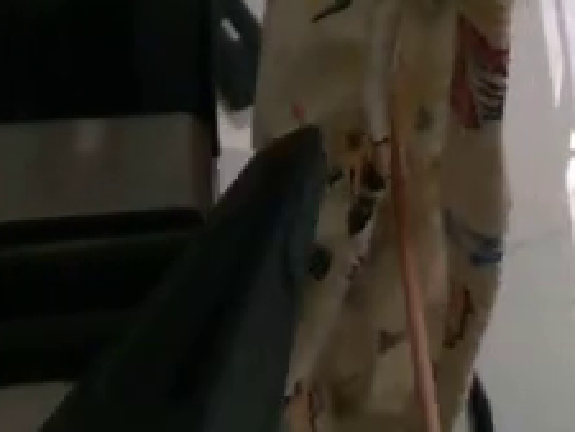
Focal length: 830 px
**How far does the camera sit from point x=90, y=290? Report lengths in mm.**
366 millimetres

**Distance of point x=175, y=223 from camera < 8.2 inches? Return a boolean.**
false

